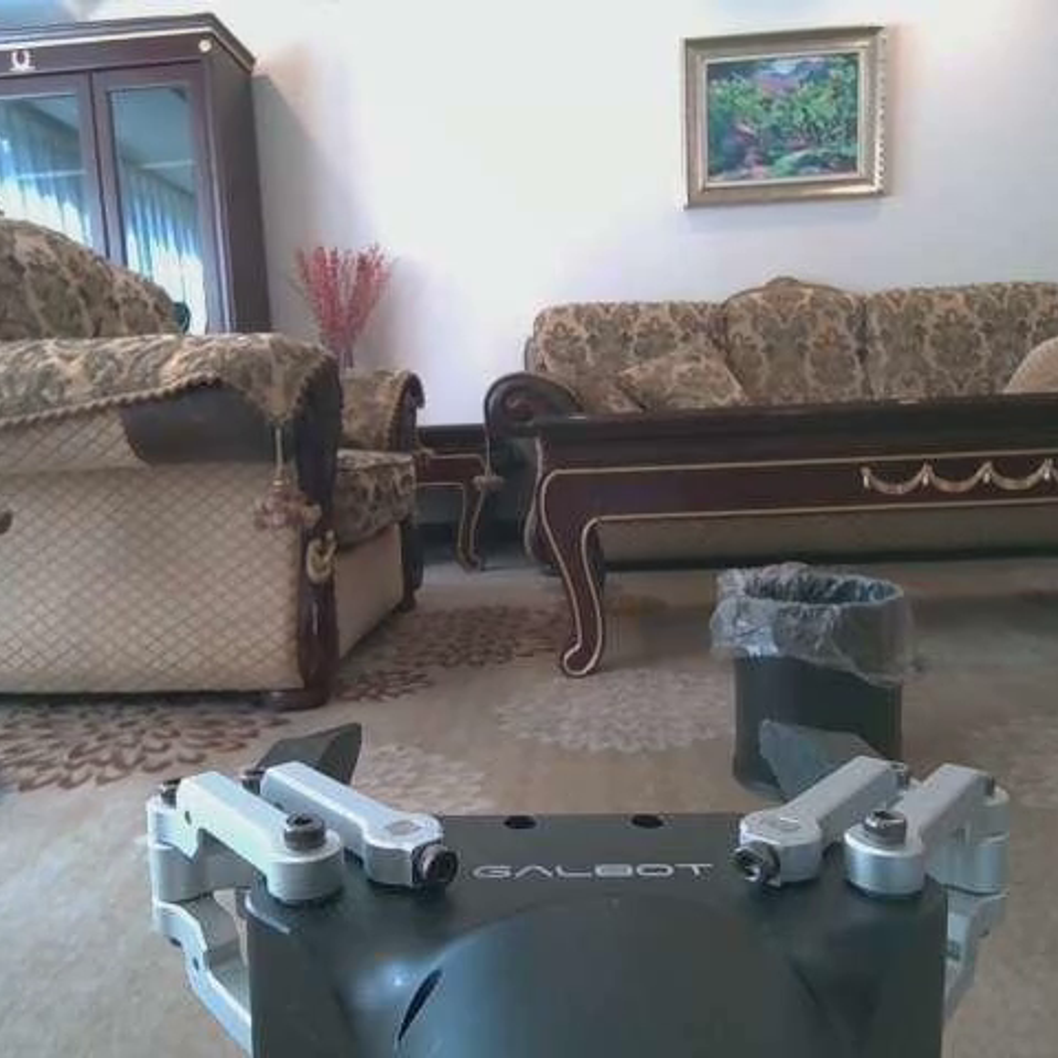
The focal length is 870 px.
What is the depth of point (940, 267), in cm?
347.2
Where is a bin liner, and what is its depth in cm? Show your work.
Pixel: (847, 622)
Edges: (719, 600), (911, 639)
Size in the image = √((911 - 719)² + (639 - 600)²) = 196 px
Physical size ≈ 22.9 cm
Distance from the camera = focal length · physical size / size in the image = 870 · 22.9 / 196 = 101.6 cm
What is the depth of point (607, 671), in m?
1.72
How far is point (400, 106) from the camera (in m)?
3.55
